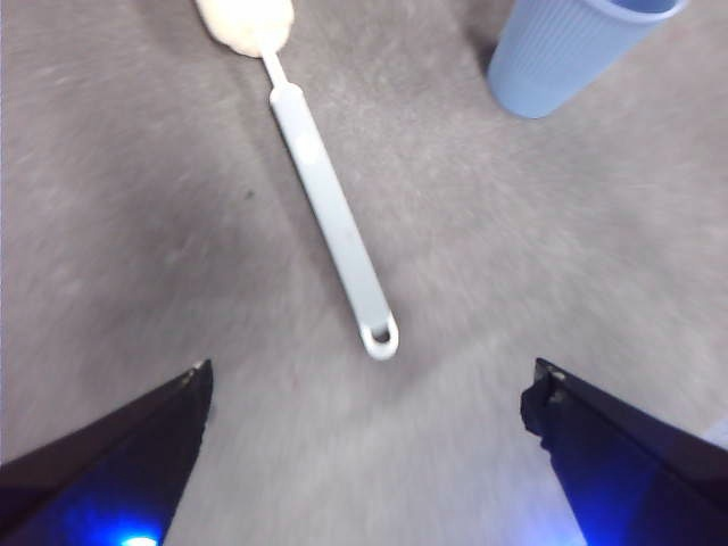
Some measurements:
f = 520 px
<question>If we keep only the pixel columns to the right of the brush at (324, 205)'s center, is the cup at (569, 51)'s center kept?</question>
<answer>yes</answer>
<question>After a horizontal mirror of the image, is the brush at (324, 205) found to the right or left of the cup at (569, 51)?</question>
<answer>right</answer>
